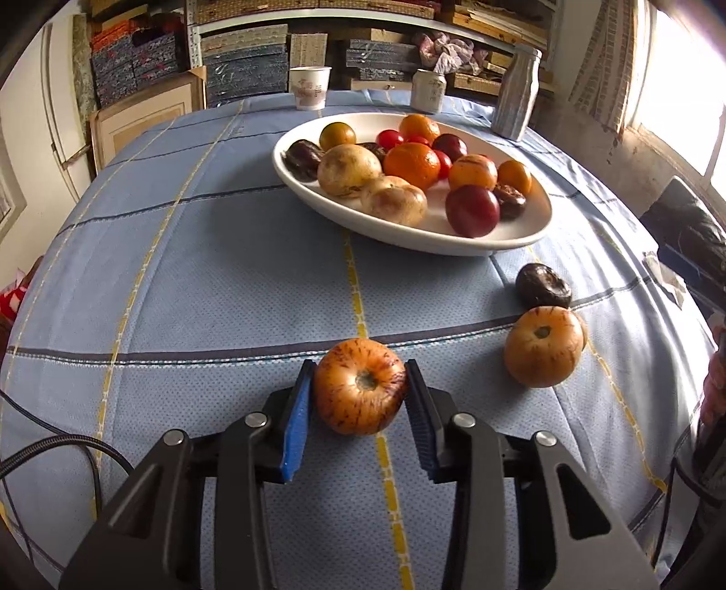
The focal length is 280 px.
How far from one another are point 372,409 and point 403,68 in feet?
4.86

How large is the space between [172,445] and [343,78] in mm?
1483

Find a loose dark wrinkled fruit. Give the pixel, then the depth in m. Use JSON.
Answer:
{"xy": [543, 286], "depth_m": 0.150}

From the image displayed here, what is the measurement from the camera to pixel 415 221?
165mm

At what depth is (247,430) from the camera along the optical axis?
71 millimetres

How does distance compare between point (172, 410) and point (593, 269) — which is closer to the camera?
point (172, 410)

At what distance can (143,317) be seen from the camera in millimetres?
140

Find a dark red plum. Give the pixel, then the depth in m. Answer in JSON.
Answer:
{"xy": [472, 210], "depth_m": 0.166}

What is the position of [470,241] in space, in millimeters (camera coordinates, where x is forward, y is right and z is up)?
(142, 61, 32)

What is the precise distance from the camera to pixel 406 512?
92 mm

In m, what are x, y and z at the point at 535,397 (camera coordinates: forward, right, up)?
(0.126, 0.098, -0.055)

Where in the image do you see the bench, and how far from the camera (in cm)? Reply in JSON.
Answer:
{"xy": [218, 272], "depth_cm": 16.7}

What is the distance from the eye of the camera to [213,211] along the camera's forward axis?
0.684 feet

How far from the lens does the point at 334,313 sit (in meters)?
0.15

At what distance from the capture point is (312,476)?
101 millimetres

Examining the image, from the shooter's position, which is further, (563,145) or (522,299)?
(563,145)

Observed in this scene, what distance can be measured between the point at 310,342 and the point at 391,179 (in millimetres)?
116

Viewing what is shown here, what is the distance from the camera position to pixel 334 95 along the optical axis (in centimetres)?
47.2

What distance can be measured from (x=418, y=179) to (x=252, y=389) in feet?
0.60

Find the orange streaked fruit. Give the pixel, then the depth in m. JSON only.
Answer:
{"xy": [361, 386], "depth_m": 0.101}

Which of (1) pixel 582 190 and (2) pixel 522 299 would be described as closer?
(2) pixel 522 299
